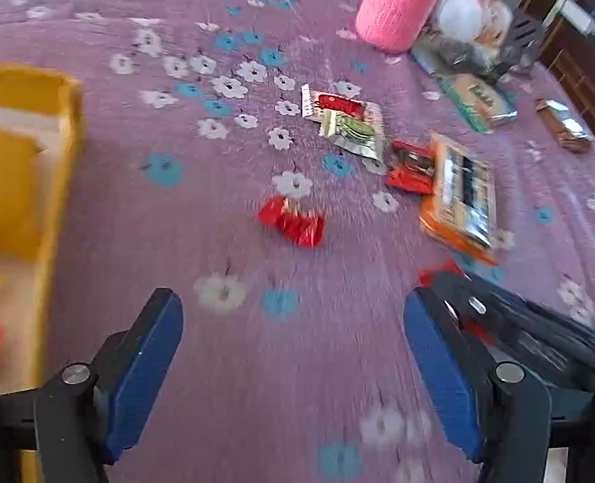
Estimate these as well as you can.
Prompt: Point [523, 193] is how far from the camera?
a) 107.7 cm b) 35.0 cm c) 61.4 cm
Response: b

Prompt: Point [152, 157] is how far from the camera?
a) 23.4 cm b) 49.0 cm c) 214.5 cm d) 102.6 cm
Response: a

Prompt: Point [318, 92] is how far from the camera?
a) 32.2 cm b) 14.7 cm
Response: a

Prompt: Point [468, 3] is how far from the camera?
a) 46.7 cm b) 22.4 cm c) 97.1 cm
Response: a

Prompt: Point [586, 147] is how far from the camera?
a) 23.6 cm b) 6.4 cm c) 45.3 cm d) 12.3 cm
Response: c

